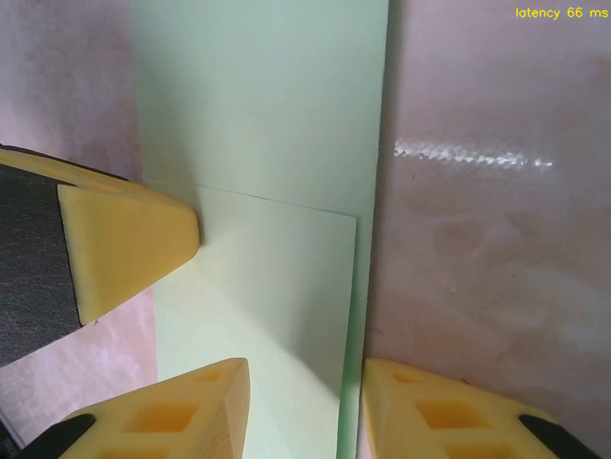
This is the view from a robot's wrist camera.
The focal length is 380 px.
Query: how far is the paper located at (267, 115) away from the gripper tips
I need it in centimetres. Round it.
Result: 7 centimetres
